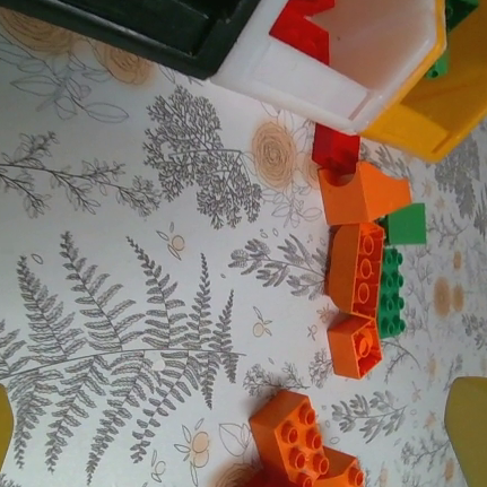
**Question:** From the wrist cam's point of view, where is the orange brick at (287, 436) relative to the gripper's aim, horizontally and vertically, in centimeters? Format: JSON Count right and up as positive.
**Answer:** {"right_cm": 3.3, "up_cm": -12.0}

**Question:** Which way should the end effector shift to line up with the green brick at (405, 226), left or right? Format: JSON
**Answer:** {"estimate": "right"}

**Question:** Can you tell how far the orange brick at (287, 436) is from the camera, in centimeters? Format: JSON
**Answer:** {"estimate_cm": 22.8}

